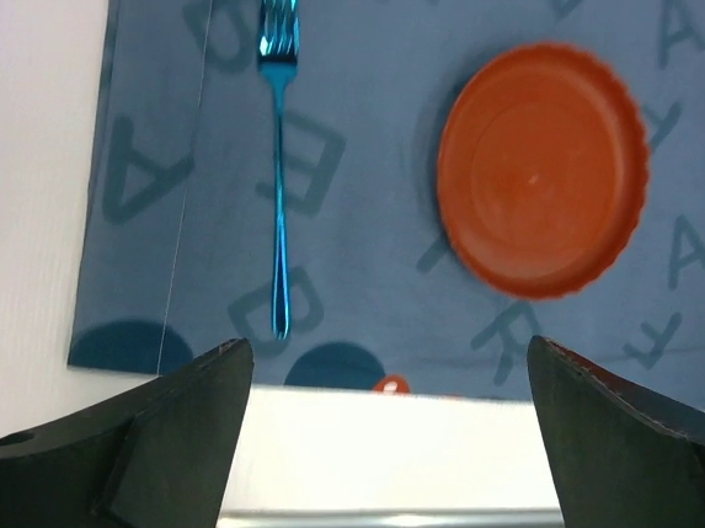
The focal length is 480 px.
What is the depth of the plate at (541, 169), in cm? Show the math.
Real size ≈ 17.8 cm
Opposite edges: (542, 43), (542, 299)
Apparent size = 299 - 43 = 256 px
Distance = focal length × real size / apparent size = 480 × 17.8 / 256 = 33.4 cm
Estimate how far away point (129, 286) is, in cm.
28.3
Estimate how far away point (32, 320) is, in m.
0.271
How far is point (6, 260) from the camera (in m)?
0.264
